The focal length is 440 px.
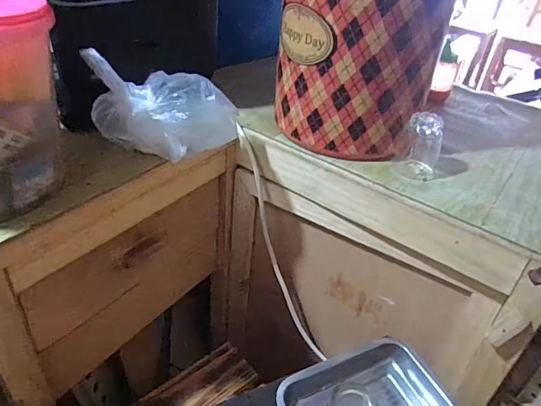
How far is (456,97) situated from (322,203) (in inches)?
19.74

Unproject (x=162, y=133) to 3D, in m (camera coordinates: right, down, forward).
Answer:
(-0.159, -0.102, 0.653)

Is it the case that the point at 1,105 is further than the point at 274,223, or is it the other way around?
the point at 274,223

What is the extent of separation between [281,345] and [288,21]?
728 mm

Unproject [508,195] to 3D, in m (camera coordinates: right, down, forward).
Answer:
(0.379, -0.012, 0.702)

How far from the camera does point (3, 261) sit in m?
0.552

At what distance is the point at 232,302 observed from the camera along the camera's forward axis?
1069mm

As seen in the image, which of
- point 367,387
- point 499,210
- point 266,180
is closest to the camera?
point 499,210

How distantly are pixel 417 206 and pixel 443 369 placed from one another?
0.330 meters

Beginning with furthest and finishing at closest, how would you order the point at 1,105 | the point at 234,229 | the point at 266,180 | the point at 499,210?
the point at 234,229
the point at 266,180
the point at 499,210
the point at 1,105

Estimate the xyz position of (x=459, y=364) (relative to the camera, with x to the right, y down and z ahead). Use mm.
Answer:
(332, 283, 775)

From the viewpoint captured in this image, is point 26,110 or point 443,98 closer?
point 26,110

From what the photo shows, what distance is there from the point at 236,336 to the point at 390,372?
44.8 centimetres

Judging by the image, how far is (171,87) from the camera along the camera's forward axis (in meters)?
0.654

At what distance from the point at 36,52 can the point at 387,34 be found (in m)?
0.464

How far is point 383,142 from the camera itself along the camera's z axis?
75.1cm

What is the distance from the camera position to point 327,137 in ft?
2.432

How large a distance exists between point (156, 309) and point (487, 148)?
751 millimetres

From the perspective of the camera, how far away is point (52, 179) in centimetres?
59.9

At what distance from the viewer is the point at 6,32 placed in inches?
18.56

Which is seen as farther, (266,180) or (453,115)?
(453,115)

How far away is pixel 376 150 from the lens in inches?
29.85

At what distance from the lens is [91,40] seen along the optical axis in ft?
2.304
